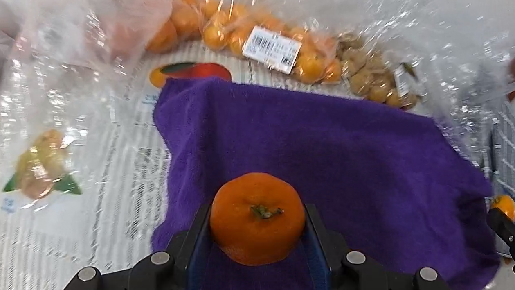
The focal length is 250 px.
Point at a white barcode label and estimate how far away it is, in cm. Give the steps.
Location: (272, 49)
Edges: (246, 39), (297, 60)
Size in the image = √((297 - 246)² + (60 - 39)²) = 55 px
Real size ≈ 6.0 cm
Depth = focal length · real size / size in the image = 250 · 6.0 / 55 = 27.3 cm
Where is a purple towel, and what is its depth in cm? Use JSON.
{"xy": [326, 156], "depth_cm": 22.6}
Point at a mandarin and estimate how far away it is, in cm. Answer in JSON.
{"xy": [257, 217], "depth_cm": 9.7}
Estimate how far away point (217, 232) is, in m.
0.098
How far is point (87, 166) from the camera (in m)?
0.171
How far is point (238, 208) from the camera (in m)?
0.099
